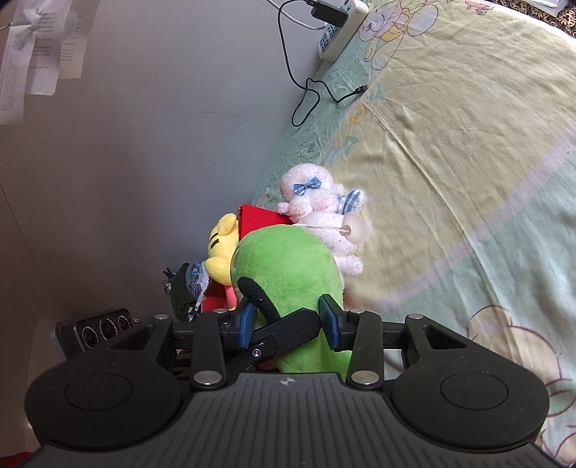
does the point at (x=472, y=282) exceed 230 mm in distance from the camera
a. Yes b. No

b.

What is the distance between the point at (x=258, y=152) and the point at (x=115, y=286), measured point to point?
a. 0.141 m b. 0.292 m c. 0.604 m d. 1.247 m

d.

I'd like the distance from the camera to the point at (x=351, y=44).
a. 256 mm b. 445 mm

b.

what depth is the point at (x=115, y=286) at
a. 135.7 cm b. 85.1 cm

a.

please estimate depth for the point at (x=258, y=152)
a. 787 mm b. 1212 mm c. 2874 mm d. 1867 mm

a.

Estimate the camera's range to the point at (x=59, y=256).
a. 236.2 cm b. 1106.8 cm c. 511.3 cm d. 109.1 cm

d.

